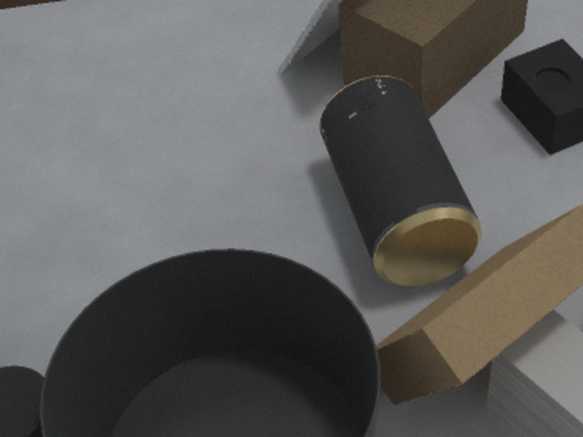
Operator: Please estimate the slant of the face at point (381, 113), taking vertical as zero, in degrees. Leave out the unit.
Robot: 86
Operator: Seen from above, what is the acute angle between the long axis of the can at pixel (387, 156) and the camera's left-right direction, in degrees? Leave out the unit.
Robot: 75
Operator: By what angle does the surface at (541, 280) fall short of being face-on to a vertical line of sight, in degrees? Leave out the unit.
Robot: 31
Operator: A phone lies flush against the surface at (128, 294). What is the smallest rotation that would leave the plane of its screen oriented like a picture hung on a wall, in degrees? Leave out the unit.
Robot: 4
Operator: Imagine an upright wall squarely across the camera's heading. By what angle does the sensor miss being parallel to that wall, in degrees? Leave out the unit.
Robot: 49
